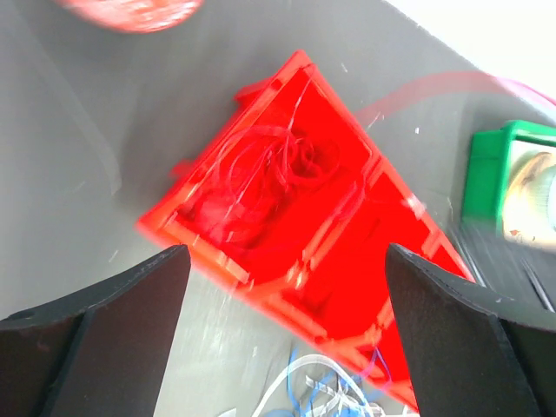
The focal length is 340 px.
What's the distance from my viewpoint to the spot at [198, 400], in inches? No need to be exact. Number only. 14
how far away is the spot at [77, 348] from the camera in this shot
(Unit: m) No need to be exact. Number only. 0.07
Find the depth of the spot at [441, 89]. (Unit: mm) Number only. 448
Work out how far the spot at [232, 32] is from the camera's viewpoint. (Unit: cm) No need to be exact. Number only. 31
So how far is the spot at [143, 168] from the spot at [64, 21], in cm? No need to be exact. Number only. 12
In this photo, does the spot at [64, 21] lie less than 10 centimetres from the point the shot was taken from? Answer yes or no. No.
